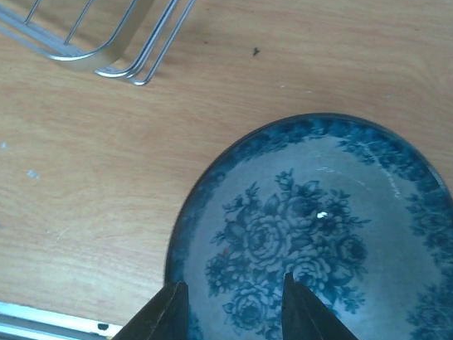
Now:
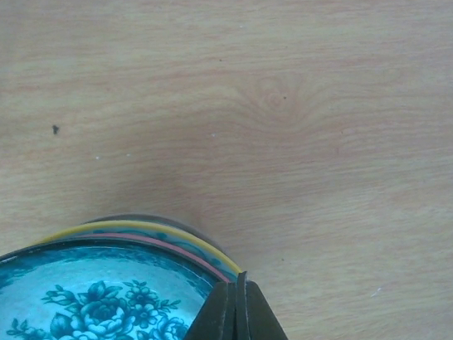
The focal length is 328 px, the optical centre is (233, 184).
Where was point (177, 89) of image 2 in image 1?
[369, 46]
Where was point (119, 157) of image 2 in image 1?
[301, 91]
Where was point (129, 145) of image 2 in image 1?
[312, 83]
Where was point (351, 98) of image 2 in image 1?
out of view
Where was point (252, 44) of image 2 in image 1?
[452, 21]
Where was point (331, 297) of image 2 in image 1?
hidden
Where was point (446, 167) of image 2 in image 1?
out of view
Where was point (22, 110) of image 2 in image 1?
[234, 28]
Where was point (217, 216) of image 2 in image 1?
hidden
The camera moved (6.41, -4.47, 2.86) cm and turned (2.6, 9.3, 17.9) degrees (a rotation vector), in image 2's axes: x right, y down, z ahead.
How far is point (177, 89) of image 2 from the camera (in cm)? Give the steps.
In image 1: (369, 46)
Lens distortion: small
With the camera's turn undone = (369, 46) rotated by (-2.6, -9.3, -17.9) degrees = (266, 43)
Disparity in x = 266 - 177 = 89 px
Pixels from centre = 266 - 233 = 33 px
Depth = (focal length × move right - pixels from centre × move ahead) / disparity = (328 × 6.41 - 33 × 2.86) / 89 = (2102.48 - 94.38) / 89 = 2008.1 / 89 = 22.6 cm
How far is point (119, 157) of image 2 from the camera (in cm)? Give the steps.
In image 1: (301, 91)
Lens distortion: small
With the camera's turn undone = (301, 91) rotated by (-2.6, -9.3, -17.9) degrees = (219, 100)
Disparity in x = 219 - 119 = 100 px
Pixels from centre = 219 - 233 = -14 px
Depth = (focal length × move right - pixels from centre × move ahead) / disparity = (328 × 6.41 - (-14) × 2.86) / 100 = (2102.48 - (-40.04)) / 100 = 2142.52 / 100 = 21.4 cm
